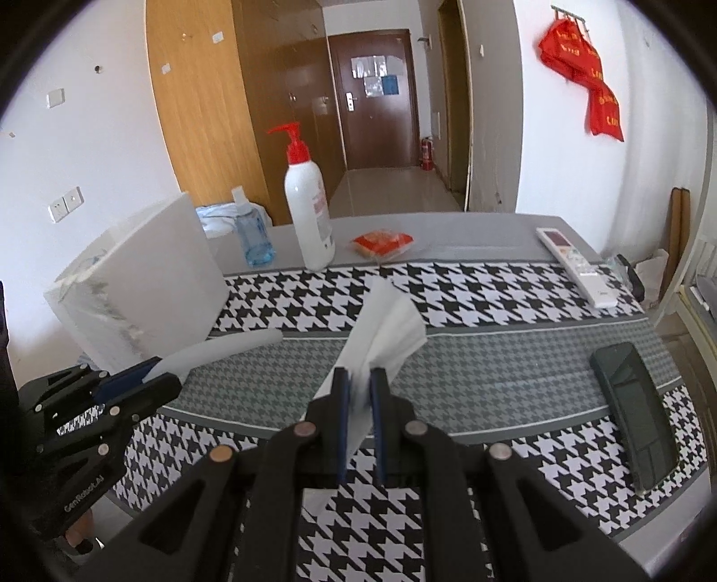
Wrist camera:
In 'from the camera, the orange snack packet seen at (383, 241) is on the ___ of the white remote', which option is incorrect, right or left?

right

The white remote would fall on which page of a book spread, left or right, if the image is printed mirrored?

left

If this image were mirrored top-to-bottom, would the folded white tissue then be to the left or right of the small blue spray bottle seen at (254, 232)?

right

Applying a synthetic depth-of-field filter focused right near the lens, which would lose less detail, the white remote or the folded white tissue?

the folded white tissue

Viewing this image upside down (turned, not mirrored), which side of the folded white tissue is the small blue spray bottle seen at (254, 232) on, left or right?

right

